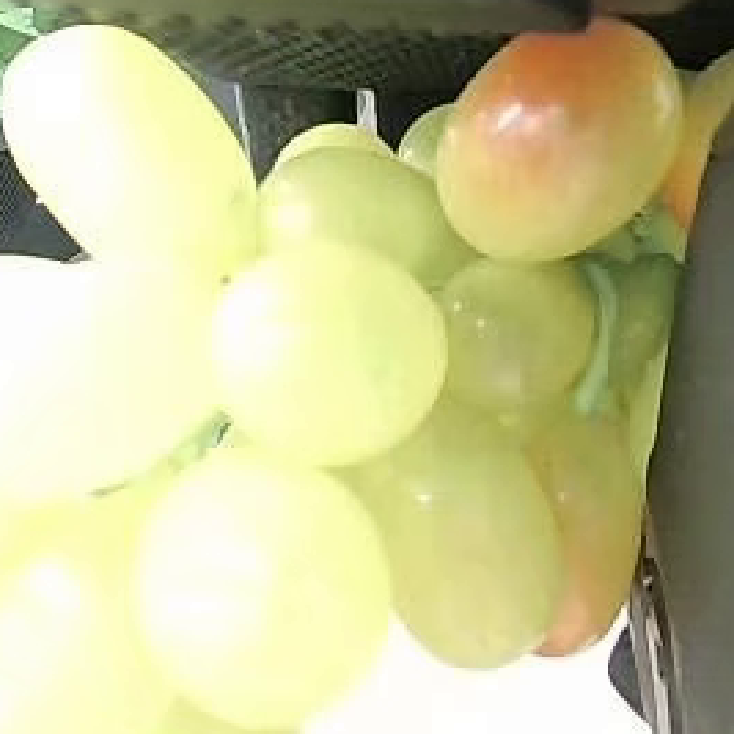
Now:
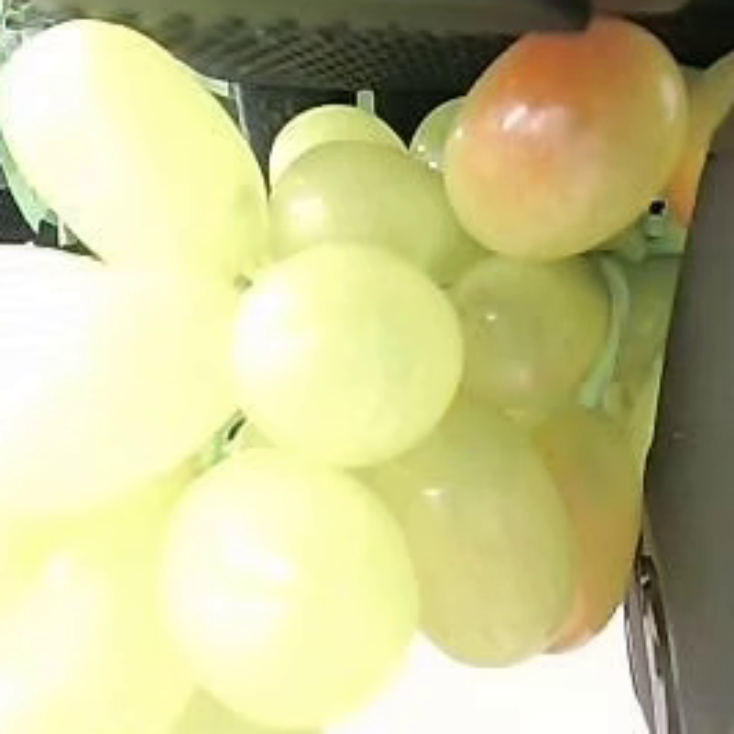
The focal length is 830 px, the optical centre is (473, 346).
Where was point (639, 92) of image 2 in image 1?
moved
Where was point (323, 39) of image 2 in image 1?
on the gripper
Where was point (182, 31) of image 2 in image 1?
on the gripper
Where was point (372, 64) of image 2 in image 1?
on the gripper
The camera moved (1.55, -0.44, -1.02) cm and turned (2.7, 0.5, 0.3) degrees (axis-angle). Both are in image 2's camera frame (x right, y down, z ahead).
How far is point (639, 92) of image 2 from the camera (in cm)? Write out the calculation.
Same point in image 1: it moved, so can't triangulate
Estimated depth ≈ 7.5 cm
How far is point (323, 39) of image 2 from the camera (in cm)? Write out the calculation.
Same point in image 1: it moves with the camera, so can't triangulate
Estimated depth ≈ 8.3 cm
